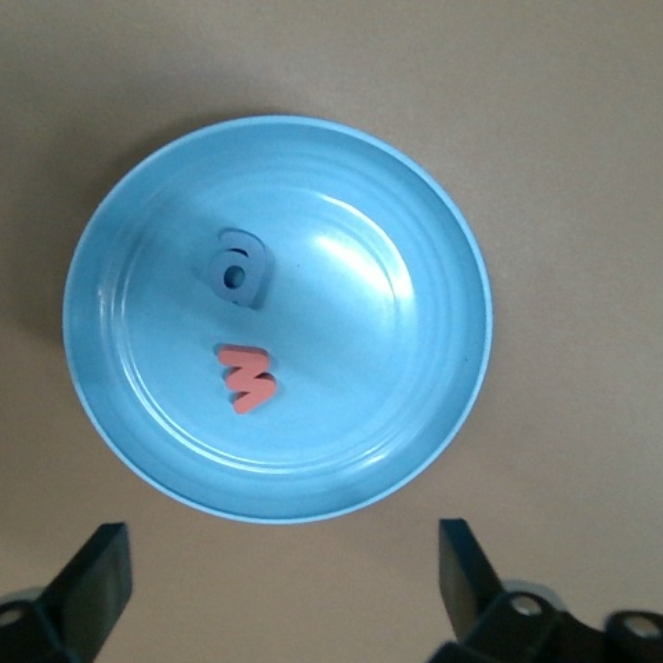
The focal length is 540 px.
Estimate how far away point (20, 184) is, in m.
0.240
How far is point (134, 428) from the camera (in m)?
0.263
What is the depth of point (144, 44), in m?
0.226
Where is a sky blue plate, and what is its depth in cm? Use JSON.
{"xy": [350, 258], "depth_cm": 25.7}
